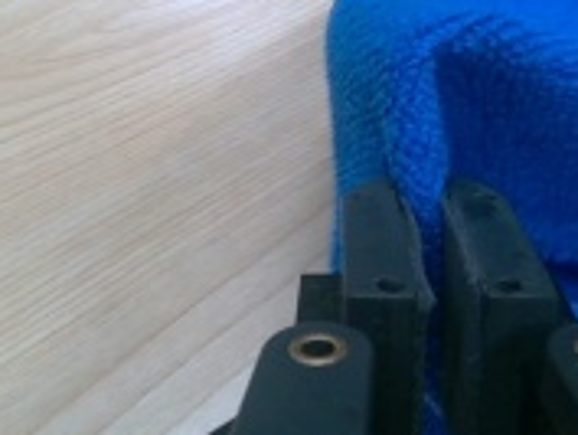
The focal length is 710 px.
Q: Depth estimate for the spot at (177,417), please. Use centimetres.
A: around 16.8 cm
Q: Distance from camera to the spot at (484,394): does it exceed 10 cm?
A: no
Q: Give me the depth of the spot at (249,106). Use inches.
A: around 8.6 in
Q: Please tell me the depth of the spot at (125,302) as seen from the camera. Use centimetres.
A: around 18.4 cm
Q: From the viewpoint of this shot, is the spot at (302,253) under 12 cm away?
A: no
